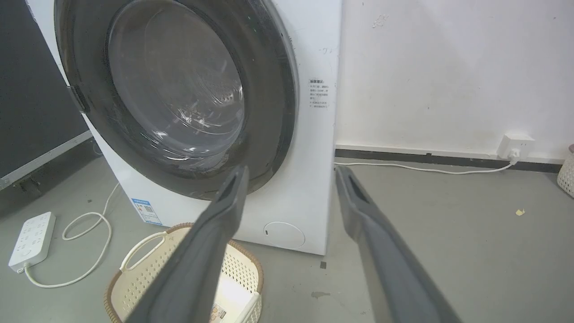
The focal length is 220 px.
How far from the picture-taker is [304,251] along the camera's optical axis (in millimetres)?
640

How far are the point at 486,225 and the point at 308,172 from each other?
65.3 cm

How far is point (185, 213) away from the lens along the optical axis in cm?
64.0

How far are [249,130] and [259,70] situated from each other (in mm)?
106

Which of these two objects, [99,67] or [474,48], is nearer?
[99,67]

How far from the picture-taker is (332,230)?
2.287 ft

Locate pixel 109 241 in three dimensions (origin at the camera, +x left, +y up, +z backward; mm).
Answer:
(585, -273, -711)

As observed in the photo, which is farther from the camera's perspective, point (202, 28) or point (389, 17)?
point (389, 17)

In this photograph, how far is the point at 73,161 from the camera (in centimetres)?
120.5

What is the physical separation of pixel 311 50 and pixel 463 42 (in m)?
0.707

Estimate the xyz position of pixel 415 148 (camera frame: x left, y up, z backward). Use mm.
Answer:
(-551, 48, -920)

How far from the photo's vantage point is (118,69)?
0.444 meters

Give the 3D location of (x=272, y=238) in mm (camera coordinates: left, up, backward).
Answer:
(36, -218, -606)

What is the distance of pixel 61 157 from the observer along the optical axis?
117.0 cm

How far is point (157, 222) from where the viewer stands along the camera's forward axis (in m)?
0.709

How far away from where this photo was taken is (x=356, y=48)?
784 millimetres

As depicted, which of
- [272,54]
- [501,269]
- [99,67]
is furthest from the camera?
[501,269]

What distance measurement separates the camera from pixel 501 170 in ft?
2.814

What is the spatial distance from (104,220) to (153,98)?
607mm

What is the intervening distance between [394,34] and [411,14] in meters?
0.072

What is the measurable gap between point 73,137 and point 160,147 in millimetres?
913

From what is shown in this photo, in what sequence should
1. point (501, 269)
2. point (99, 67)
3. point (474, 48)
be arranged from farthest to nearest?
point (474, 48) > point (501, 269) > point (99, 67)

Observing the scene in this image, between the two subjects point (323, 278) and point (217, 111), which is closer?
point (217, 111)
